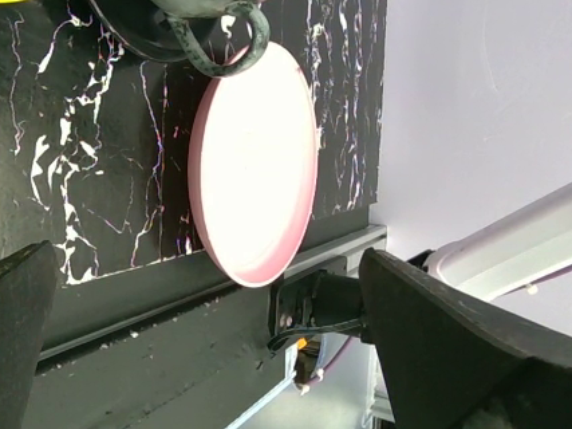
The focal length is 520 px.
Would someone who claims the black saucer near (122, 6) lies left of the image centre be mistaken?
no
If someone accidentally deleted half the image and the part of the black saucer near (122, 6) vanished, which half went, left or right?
left
